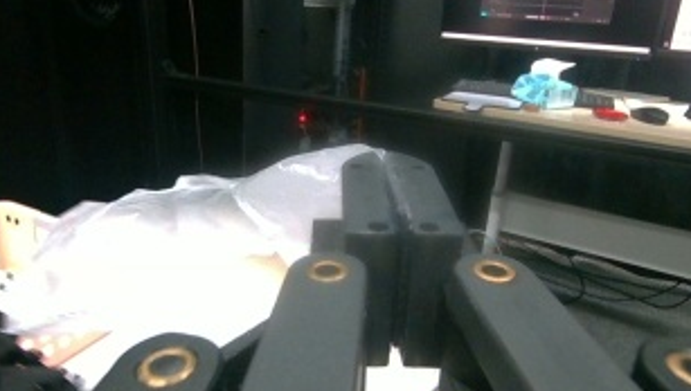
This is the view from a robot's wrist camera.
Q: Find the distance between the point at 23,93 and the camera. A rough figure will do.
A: 48 inches.
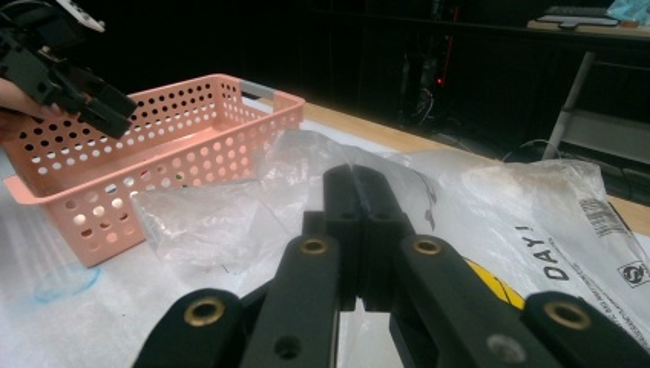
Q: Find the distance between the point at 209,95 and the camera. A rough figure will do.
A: 23 inches.
